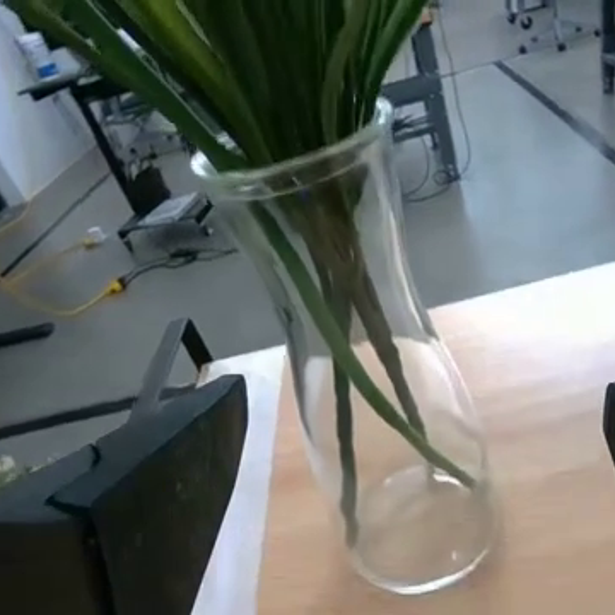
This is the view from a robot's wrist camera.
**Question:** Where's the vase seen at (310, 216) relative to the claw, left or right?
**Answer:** Left, no doubt.

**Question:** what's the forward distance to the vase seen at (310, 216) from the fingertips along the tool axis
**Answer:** I'd say 0.013 m.

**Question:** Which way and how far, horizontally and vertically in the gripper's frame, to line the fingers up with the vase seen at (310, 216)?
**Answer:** It's 0.025 m to the left and 0.036 m up in the gripper's frame.

